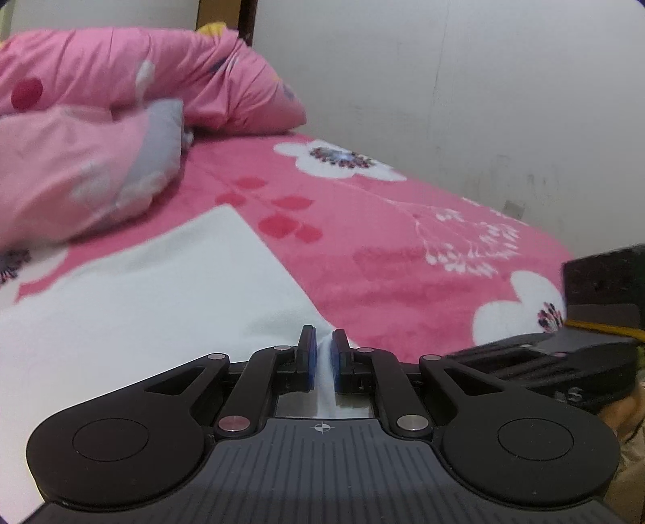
Input: i need the depth for the white garment at (161, 290)
In m, please. Tell me briefly.
Output: It's about 0.171 meters away.
Input: Does the bed at (403, 250) appear closer to the camera than pixel (518, 110) in this picture?
Output: yes
Input: Depth-wise, pixel (322, 87) or pixel (516, 205): which comes first? Tell me briefly.
Output: The closer one is pixel (516, 205).
Input: Say the depth of pixel (459, 258). In m, please. Tell me briefly.
Output: About 0.291 meters from the camera.
Input: Could you estimate how far pixel (96, 115) is from the camera? In m, please. Tell me briefly.
Output: I'd estimate 0.285 meters.
Input: Estimate depth: pixel (119, 88). In m, please. Tell me briefly.
Output: Depth: 0.314 meters.
Input: Please verify whether the lens is less than 0.06 meters from pixel (303, 382).
Output: no
Input: need distance the bed at (403, 250) to the white garment at (161, 290)
In m, please. Tell me briefly.
Output: approx 0.219 meters
